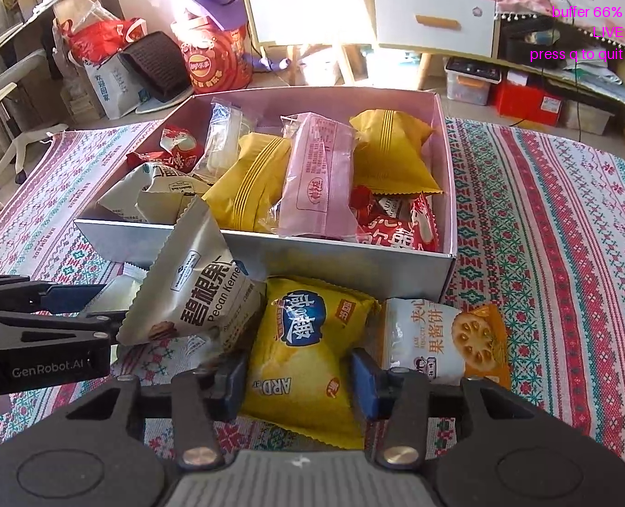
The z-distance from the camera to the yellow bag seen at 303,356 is 13.6 cm.
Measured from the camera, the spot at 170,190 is 21.0 cm away.
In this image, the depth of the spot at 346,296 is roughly 16.2 cm.
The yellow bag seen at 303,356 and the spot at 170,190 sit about 14.4 cm from each other.
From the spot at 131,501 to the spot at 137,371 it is 15.4 cm.
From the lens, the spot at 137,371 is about 17.0 cm away.
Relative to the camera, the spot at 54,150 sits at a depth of 40.6 cm.
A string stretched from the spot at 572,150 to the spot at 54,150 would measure 69.4 cm.
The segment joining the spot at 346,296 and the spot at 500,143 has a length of 24.4 cm.
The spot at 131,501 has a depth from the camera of 3.7 cm.
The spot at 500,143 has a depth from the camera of 28.4 cm.
